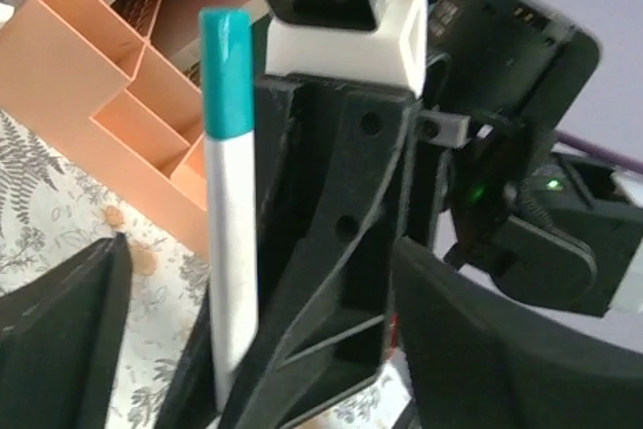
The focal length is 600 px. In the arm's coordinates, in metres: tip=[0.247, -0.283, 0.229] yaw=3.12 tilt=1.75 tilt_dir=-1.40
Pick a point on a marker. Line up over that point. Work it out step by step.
Marker: at (231, 234)
Where the gripper would land: (228, 264)
Gap right in the image: about -0.003 m
Gap up in the image: about 0.006 m
Image right, in the arm's axes = (cos(yaw), sin(yaw)) = (cos(3.12), sin(3.12)) = (-1.000, 0.022)
Image up, in the arm's axes = (-sin(yaw), cos(yaw)) = (-0.022, -1.000)
Move = gap right * image right + gap up * image up = -0.003 * (-1.000, 0.022) + 0.006 * (-0.022, -1.000) = (0.003, -0.006) m
Target = tip + move = (0.247, -0.283) + (0.003, -0.006) = (0.250, -0.289) m
Distance to move = sqrt(0.003^2 + (-0.006)^2) = 0.007 m
Already lined up (within 0.02 m)? 0.007 < 0.02, so yes
